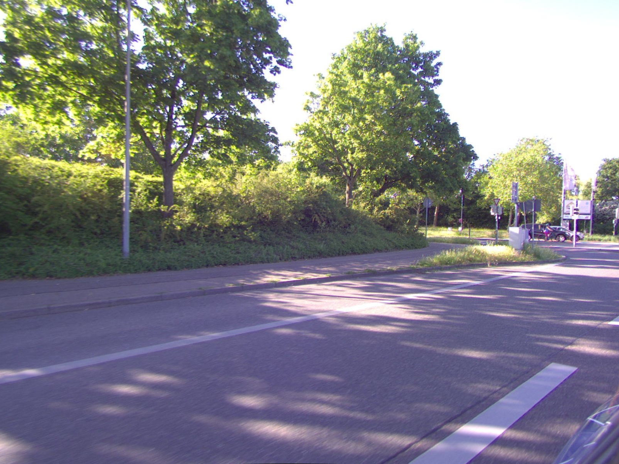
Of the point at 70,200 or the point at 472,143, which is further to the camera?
the point at 472,143

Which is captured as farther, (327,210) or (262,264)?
(327,210)

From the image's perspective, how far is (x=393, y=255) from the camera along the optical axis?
1689 centimetres

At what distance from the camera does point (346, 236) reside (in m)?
17.1

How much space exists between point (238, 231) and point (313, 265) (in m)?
3.39

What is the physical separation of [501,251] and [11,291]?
55.7ft

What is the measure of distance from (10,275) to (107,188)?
223 inches

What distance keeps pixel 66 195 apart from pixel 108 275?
2.32m

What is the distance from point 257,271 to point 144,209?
15.8ft

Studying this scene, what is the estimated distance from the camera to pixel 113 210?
1202cm

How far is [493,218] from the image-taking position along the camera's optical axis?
78042 mm

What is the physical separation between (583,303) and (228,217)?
34.5ft

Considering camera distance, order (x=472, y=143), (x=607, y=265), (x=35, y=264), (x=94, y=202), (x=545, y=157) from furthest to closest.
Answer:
(x=545, y=157)
(x=472, y=143)
(x=607, y=265)
(x=94, y=202)
(x=35, y=264)

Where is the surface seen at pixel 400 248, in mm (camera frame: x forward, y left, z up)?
(20100, -4660, -789)

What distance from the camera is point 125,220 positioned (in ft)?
34.5

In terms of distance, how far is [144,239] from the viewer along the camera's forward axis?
11.3 m

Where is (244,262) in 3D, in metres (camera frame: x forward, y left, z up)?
(12.85, 2.20, -0.99)

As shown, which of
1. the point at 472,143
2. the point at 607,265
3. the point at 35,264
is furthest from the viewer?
the point at 472,143

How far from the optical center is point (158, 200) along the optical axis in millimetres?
15245

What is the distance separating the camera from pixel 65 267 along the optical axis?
938cm

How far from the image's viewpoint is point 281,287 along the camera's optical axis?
960 centimetres

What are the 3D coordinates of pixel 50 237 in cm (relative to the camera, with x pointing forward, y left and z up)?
(1037, 723, -16)

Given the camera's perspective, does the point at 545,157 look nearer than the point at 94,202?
No
